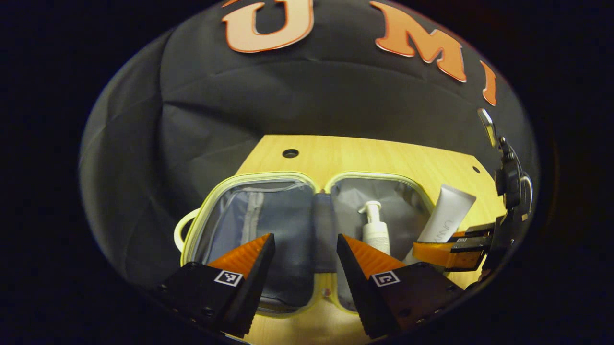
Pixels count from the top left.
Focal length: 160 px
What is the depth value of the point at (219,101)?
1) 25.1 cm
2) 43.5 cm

2

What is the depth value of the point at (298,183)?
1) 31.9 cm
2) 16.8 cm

1

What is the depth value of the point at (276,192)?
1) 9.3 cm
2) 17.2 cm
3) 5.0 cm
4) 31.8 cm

4

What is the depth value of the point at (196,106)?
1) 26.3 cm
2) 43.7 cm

2

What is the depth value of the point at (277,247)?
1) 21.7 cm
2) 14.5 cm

1

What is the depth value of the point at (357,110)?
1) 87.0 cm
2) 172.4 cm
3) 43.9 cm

3

